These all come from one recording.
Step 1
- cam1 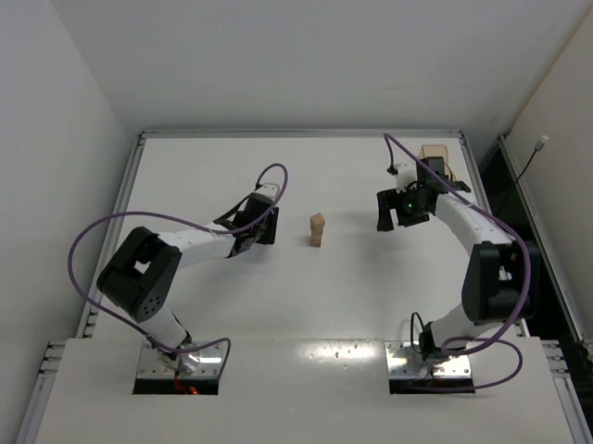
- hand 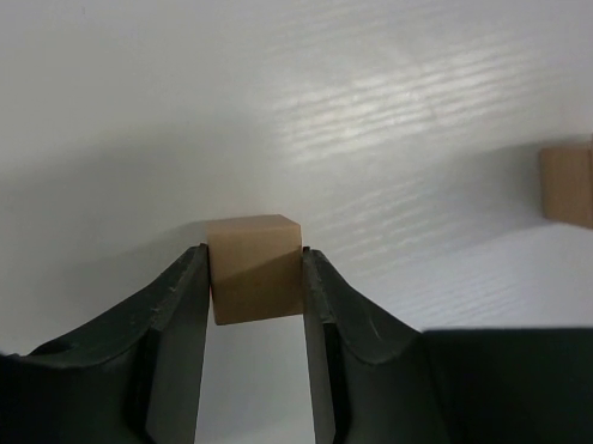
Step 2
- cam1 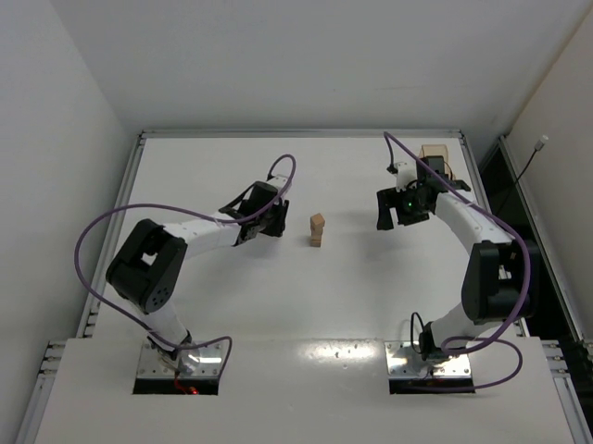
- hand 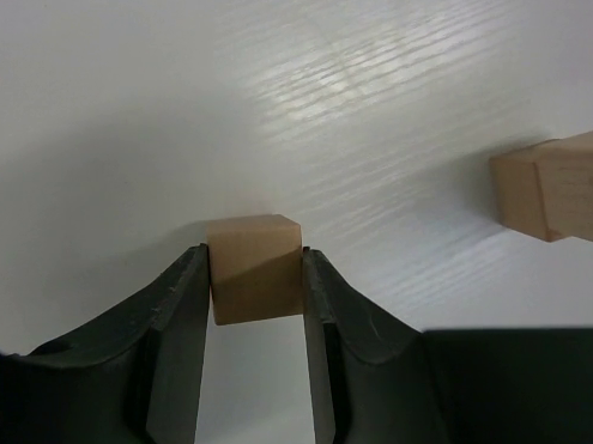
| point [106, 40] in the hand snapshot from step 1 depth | 17.1 cm |
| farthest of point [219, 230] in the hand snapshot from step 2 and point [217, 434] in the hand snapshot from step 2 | point [217, 434] in the hand snapshot from step 2 |
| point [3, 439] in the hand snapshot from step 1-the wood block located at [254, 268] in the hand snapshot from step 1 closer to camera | point [3, 439] in the hand snapshot from step 1 |
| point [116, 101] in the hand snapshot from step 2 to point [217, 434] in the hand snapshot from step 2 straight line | 13.8 cm |
